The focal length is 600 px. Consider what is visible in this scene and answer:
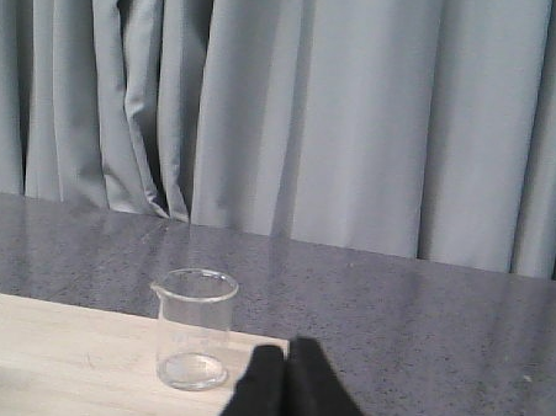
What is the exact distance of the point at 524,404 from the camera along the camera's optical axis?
42.6cm

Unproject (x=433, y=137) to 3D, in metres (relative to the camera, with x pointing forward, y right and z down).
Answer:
(0.736, 0.190, -0.086)

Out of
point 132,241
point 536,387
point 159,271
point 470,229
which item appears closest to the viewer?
point 536,387

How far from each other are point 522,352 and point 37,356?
1.253 feet

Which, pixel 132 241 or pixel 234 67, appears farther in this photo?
pixel 234 67

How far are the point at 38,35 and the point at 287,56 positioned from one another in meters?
0.307

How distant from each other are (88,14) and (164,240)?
29.8cm

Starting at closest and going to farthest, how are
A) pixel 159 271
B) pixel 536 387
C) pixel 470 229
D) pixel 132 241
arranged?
pixel 536 387 → pixel 159 271 → pixel 132 241 → pixel 470 229

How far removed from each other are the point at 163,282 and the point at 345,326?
0.675 feet

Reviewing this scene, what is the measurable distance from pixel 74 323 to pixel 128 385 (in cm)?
9.4

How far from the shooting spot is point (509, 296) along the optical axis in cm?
64.7

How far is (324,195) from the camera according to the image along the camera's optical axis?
2.530ft

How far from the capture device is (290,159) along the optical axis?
2.576 ft

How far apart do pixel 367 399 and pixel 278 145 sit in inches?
16.73

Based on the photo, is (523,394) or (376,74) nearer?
(523,394)

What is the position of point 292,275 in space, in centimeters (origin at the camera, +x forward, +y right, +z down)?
(64.0, 1.6, 7.2)

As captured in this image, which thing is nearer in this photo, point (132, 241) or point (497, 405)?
point (497, 405)

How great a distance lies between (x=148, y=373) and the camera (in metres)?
0.378

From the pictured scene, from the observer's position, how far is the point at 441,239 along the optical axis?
2.462ft

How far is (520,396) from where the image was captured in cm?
43.6

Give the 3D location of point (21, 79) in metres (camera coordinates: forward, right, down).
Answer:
(0.813, -0.337, -0.169)

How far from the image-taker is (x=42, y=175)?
81.2 cm

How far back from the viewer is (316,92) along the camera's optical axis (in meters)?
0.762
